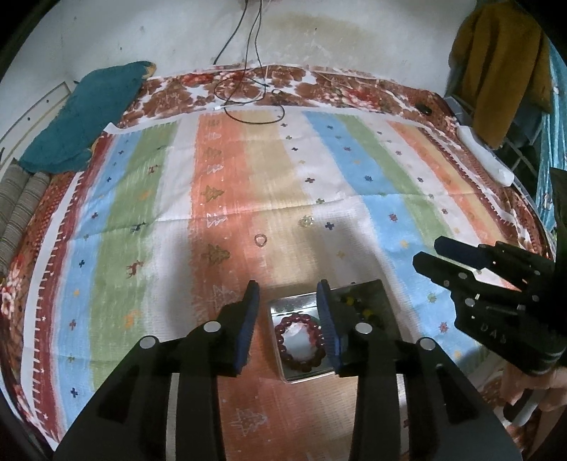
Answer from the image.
Prompt: Does the spot at <273, 172> lie farther from the camera than the spot at <159, 303>?
1: Yes
2: No
Response: 1

Prompt: Does the spot at <179, 177> lie farther from the camera than the spot at <450, 150>?
1: Yes
2: No
Response: 2

Prompt: Does the spot at <301, 304> lie farther from the camera than the spot at <282, 209>?
1: Yes
2: No
Response: 2

Prompt: At what distance from the camera does the spot at <239, 65> appear?
1: 71.6cm
2: 109.3cm
Response: 1

Prompt: Say how far the spot at <159, 303> is from the spot at <450, 150>.
1: 60.9cm
2: 184.7cm
3: 106.0cm
4: 321.7cm
Response: 3

Prompt: what's the real distance the spot at <239, 65> to the spot at <273, 172>
1: 33.3cm
2: 68.7cm
Response: 2

